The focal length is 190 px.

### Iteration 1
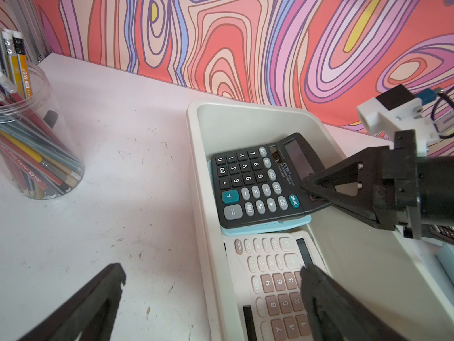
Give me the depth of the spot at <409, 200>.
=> Roughly 16.8 centimetres

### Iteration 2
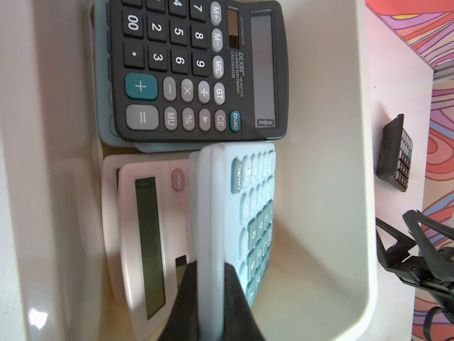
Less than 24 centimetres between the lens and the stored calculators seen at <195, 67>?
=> Yes
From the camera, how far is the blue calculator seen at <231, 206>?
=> Roughly 8.9 centimetres
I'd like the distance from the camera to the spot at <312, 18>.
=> Roughly 18.1 centimetres

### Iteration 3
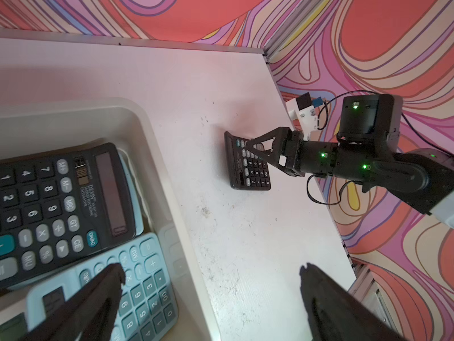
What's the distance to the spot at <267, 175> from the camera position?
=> Roughly 46.0 centimetres
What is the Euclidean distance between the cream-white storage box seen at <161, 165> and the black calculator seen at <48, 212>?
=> Roughly 13.0 centimetres
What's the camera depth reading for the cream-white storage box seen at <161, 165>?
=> Roughly 21.2 centimetres
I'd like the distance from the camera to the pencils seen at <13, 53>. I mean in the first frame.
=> Roughly 16.7 centimetres
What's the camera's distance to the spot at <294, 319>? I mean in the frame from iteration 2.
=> Roughly 16.3 centimetres
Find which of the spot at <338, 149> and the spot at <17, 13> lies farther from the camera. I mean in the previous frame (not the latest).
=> The spot at <338, 149>
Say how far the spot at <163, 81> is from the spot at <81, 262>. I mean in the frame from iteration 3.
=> Roughly 35.1 centimetres
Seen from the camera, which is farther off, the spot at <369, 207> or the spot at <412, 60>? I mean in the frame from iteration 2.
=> The spot at <412, 60>
